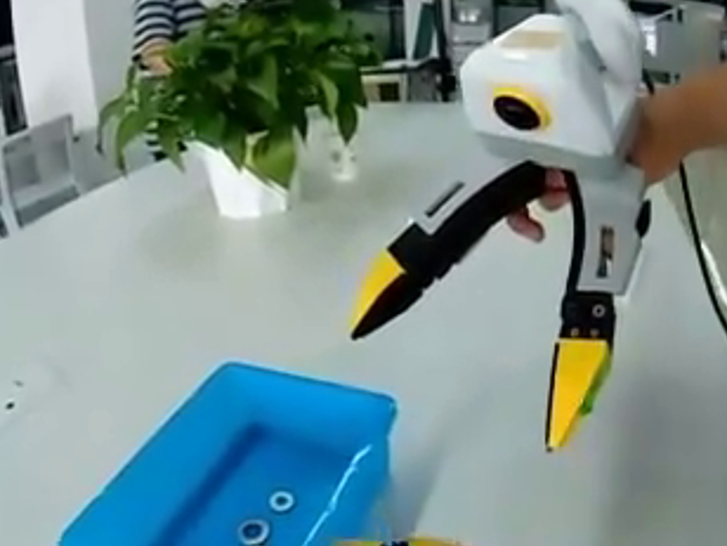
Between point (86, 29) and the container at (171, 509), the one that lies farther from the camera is point (86, 29).
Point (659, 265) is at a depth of 50.2 cm.
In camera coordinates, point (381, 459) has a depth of 26.1 cm.
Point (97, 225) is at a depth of 79.6 cm.
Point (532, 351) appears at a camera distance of 38.6 cm.
